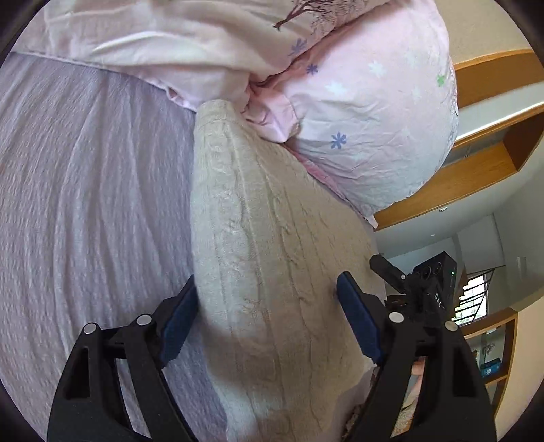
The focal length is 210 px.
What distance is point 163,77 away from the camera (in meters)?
0.112

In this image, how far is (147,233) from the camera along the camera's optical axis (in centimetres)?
9.7

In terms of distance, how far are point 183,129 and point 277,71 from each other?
0.367ft

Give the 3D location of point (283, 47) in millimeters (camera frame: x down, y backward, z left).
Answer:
(-153, -136, -11)

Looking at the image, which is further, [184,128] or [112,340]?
[184,128]

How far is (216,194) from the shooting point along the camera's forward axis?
0.106m

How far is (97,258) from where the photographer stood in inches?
2.80

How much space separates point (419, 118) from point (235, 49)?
249 millimetres

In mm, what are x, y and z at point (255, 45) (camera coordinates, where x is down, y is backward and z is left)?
(-139, -121, 12)

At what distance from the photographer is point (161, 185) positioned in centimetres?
11.2

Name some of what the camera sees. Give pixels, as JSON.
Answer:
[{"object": "wooden headboard", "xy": [476, 169]}, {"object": "lilac bedsheet", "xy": [84, 189]}, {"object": "cream cable-knit sweater", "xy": [272, 244]}]

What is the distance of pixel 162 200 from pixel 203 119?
0.065 metres

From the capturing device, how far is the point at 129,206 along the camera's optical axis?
0.092 metres

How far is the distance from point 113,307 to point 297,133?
9.20 inches

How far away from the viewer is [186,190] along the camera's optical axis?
0.411 feet

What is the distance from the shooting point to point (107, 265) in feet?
0.245

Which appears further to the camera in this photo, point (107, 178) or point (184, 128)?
point (184, 128)

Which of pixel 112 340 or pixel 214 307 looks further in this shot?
pixel 214 307
